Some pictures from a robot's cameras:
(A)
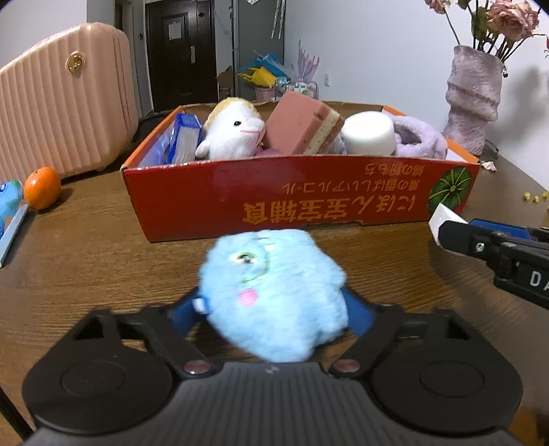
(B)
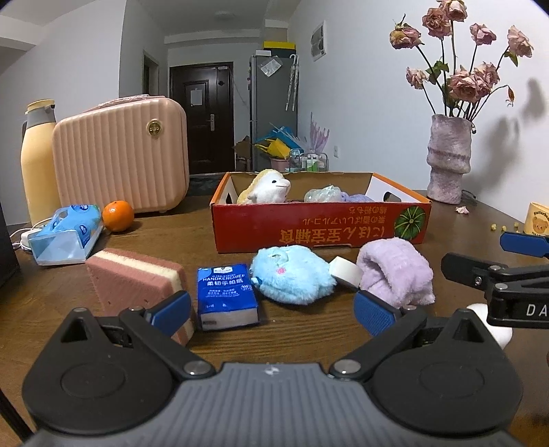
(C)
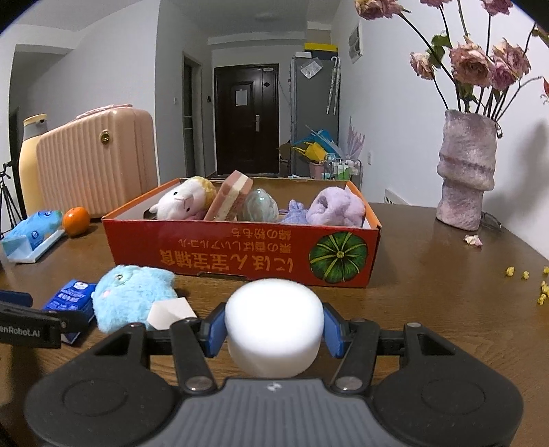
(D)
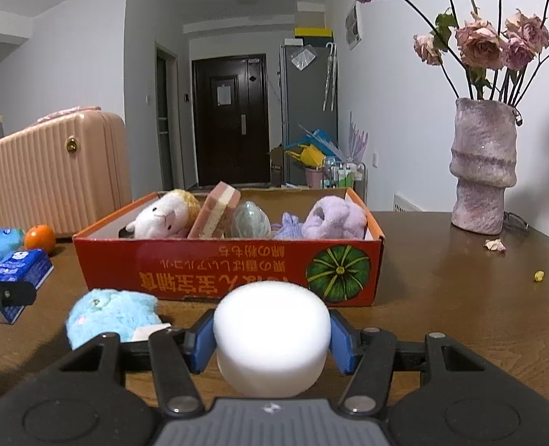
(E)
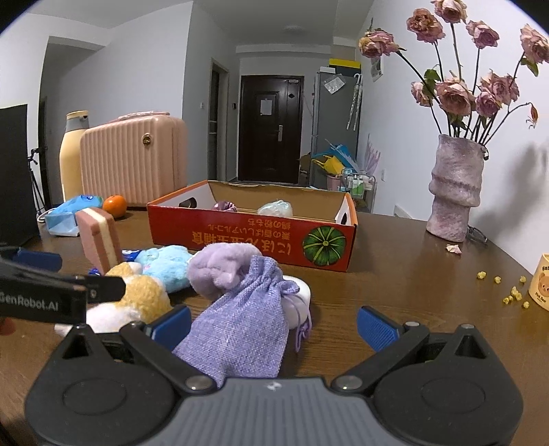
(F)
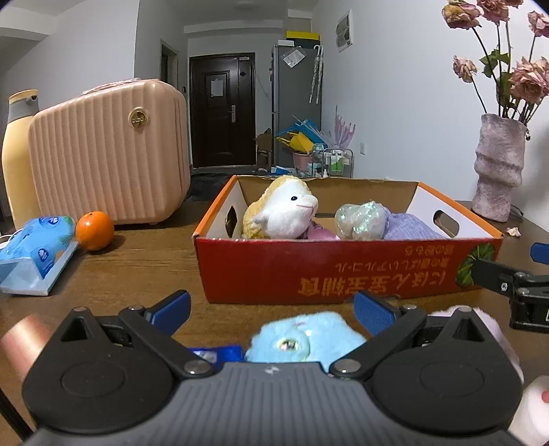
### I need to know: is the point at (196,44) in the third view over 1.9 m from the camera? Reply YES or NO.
YES

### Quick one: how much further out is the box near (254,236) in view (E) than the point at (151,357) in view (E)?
Around 0.296 m deeper.

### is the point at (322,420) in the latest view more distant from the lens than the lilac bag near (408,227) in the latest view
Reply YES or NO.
NO

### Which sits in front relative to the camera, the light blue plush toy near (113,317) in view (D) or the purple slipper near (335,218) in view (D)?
The light blue plush toy, I think.

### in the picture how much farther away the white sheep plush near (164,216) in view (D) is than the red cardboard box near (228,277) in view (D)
I'd say 0.046 m.

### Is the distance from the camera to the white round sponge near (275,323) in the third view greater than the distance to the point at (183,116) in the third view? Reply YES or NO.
NO

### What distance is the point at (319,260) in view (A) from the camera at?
It's 0.149 m away.

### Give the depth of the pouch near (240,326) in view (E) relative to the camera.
The pouch near (240,326) in view (E) sits about 0.183 m away.

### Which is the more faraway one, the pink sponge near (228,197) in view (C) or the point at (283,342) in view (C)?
The pink sponge near (228,197) in view (C), it's more distant.

